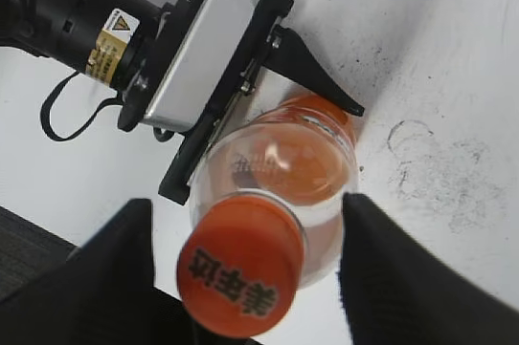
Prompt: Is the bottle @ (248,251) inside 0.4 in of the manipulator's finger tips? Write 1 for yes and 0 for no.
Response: 0

